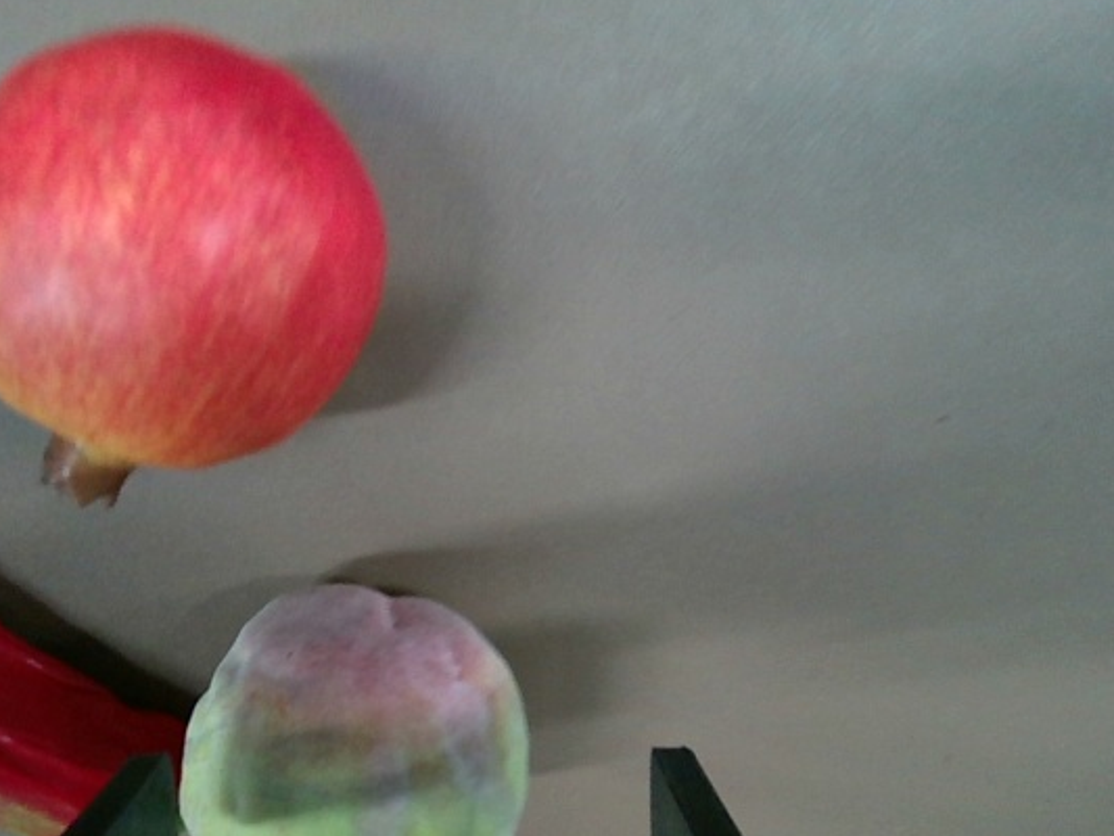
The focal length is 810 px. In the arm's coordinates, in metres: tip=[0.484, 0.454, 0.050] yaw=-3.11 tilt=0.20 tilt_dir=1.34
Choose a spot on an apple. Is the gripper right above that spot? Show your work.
Apple: pixel (352, 759)
Where the gripper would land: (413, 765)
Gap right in the image: about -0.011 m
Gap up in the image: about 0.009 m
Image right, in the arm's axes = (cos(yaw), sin(yaw)) = (cos(-3.11), sin(-3.11)) = (-1.000, -0.032)
Image up, in the arm's axes = (-sin(yaw), cos(yaw)) = (0.032, -1.000)
Move = gap right * image right + gap up * image up = -0.011 * (-1.000, -0.032) + 0.009 * (0.032, -1.000) = (0.011, -0.009) m
Goal = tip + move = (0.484, 0.454) + (0.011, -0.009) = (0.495, 0.445) m
Length of the move = sqrt(0.011^2 + (-0.009)^2) = 0.014 m
Lined up (within 0.02 m)? 0.014 < 0.02, so yes
